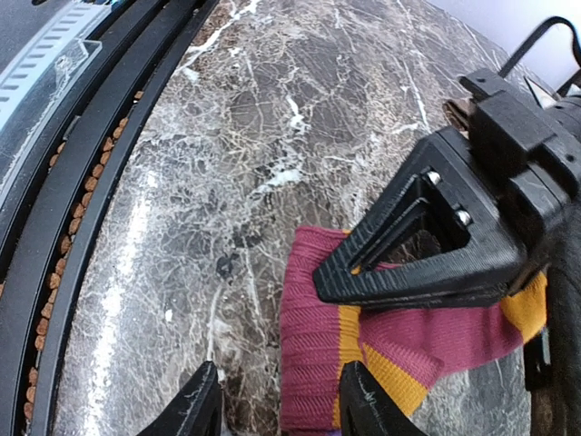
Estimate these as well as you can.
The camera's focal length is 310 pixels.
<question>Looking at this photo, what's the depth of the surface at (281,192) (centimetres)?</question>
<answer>16.0 centimeters.</answer>
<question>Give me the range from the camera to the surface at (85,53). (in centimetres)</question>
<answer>15.9 centimeters.</answer>
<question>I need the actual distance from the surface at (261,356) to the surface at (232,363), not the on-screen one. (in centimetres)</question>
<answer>1.3 centimeters.</answer>
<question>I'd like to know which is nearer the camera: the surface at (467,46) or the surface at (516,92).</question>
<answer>The surface at (516,92).</answer>
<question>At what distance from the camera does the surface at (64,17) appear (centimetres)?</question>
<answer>17.1 centimeters.</answer>
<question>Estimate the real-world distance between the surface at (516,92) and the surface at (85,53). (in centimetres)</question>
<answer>23.7 centimeters.</answer>
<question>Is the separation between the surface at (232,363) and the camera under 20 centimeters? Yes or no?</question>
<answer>Yes.</answer>
